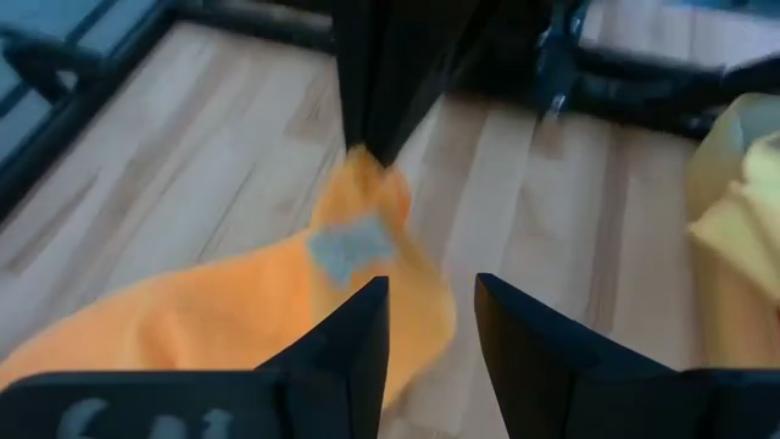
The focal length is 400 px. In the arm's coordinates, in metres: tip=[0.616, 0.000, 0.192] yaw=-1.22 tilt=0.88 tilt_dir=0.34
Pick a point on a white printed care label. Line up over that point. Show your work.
White printed care label: pixel (347, 245)
Spot straight below the gripper: (408, 388)
Gap right in the image ≈ -0.024 m
Gap up in the image ≈ 0.017 m
Image right, in the arm's axes = (cos(yaw), sin(yaw)) = (cos(-1.22), sin(-1.22)) = (0.344, -0.939)
Image up, in the arm's axes = (-sin(yaw), cos(yaw)) = (0.939, 0.344)
Move = gap right × image right + gap up × image up = -0.024 × (0.344, -0.939) + 0.017 × (0.939, 0.344) = (0.008, 0.028) m
Target = tip + move = (0.616, 0.000) + (0.008, 0.028) = (0.624, 0.028) m
Length of the move = √(0.008² + 0.028²) = 0.029 m
Already lined up (within 0.02 m)? 0.029 ≥ 0.02, so no
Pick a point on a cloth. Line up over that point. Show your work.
Cloth: pixel (210, 317)
Spot straight below the gripper: (408, 388)
Gap right in the image ≈ -0.145 m
Gap up in the image ≈ 0.048 m
Image right, in the arm's axes = (cos(yaw), sin(yaw)) = (cos(-1.22), sin(-1.22)) = (0.344, -0.939)
Image up, in the arm's axes = (-sin(yaw), cos(yaw)) = (0.939, 0.344)
Move = gap right × image right + gap up × image up = -0.145 × (0.344, -0.939) + 0.048 × (0.939, 0.344) = (-0.005, 0.153) m
Target = tip + move = (0.616, 0.000) + (-0.005, 0.153) = (0.611, 0.153) m
Length of the move = √((-0.005)² + 0.153²) = 0.153 m
Already lined up (within 0.02 m)? 0.153 ≥ 0.02, so no
